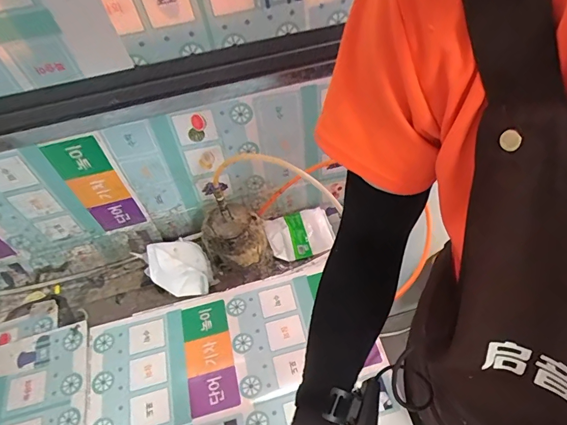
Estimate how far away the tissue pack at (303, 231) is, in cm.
89.5
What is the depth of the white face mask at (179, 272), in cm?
83.5
